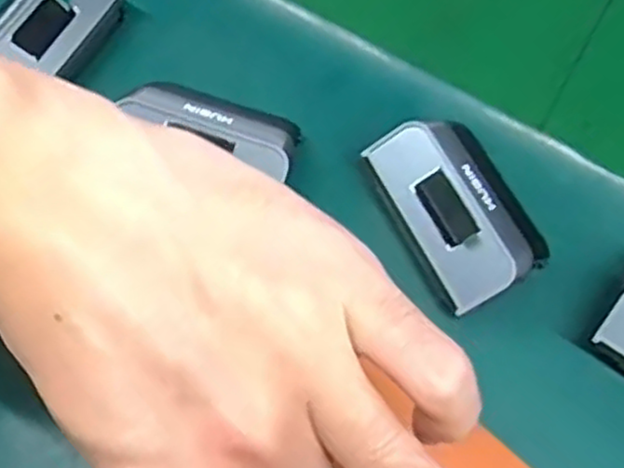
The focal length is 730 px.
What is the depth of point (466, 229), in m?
0.27
